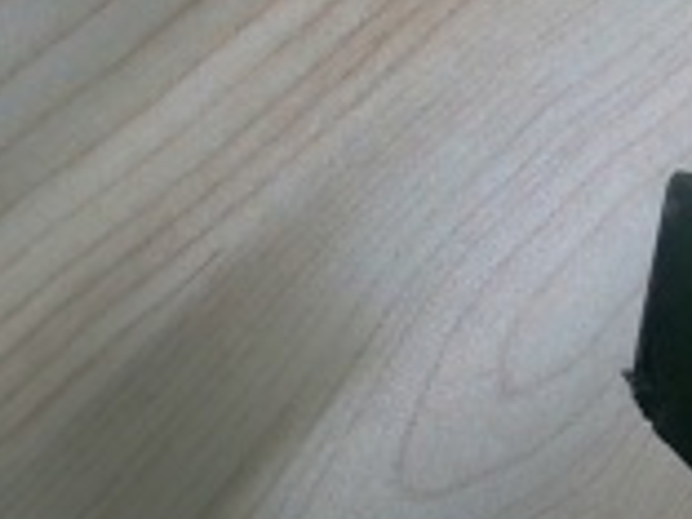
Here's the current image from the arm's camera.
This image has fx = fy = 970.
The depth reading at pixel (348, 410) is 141 millimetres.
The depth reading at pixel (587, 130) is 154 millimetres.
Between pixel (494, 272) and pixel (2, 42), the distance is 79 millimetres.
